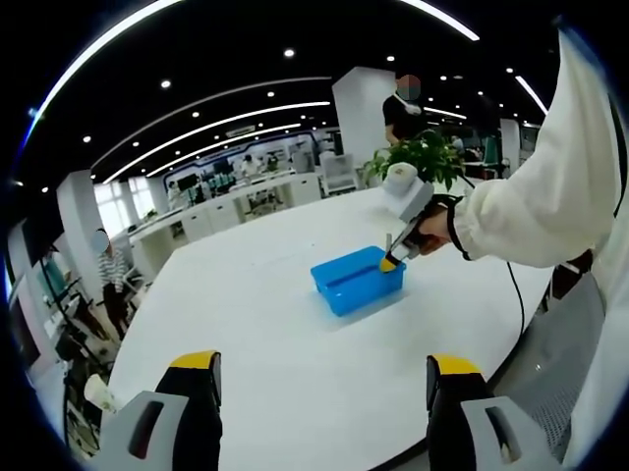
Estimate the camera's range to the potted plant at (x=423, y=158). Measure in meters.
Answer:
roughly 0.599 m
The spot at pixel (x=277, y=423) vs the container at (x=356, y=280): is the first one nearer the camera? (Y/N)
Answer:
Y
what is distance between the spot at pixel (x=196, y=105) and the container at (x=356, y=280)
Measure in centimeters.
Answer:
roughly 413.6 cm
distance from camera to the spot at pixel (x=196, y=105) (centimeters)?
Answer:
roughly 243.1 cm
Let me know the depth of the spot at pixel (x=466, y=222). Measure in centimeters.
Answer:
roughly 22.8 cm
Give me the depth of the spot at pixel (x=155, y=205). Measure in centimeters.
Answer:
roughly 437.9 cm
